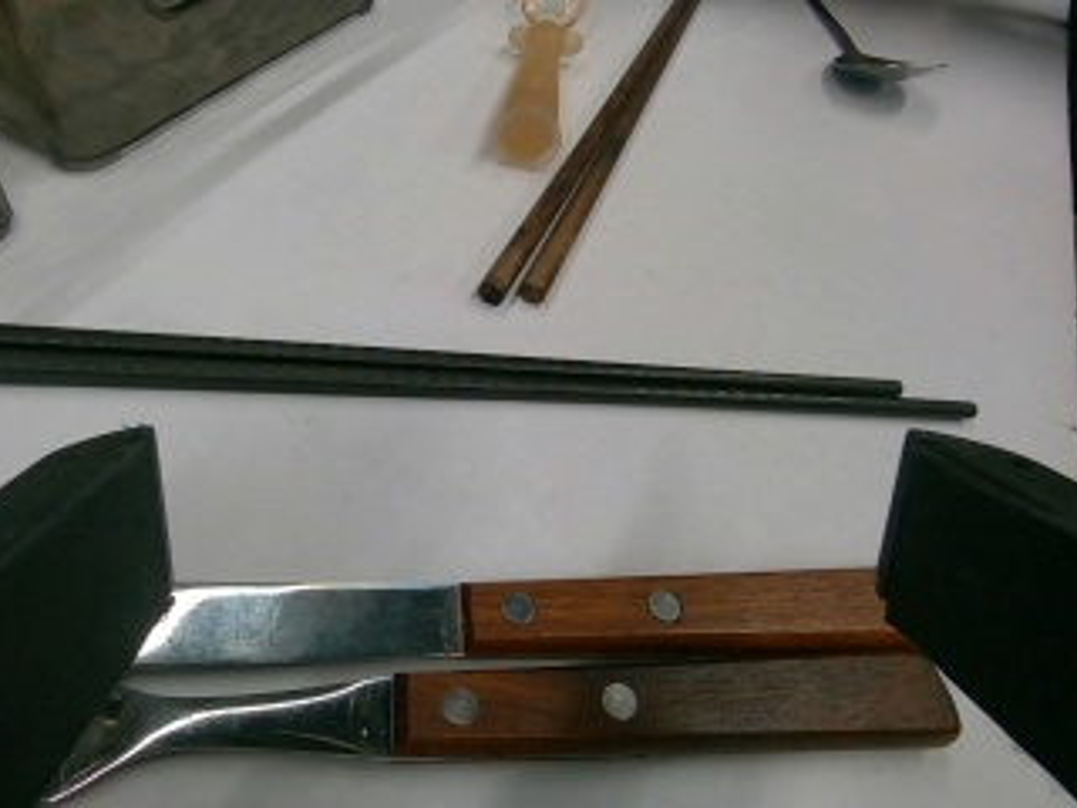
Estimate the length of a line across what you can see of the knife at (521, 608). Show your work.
Physical size ≈ 1.3 cm
Endpoints: (521, 581), (523, 655)
Size in pixels = √((523 − 521)² + (655 − 581)²) = 74 px
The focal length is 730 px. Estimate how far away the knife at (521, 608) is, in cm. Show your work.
Distance = focal length × physical size / size in pixels = 730 × 1.3 / 74 = 12.8 cm
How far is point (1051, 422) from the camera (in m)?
0.187
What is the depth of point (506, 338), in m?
0.183
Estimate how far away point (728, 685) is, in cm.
12.3
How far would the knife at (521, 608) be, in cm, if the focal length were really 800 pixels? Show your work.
Distance = focal length × physical size / size in pixels = 800 × 1.3 / 74 = 14.1 cm
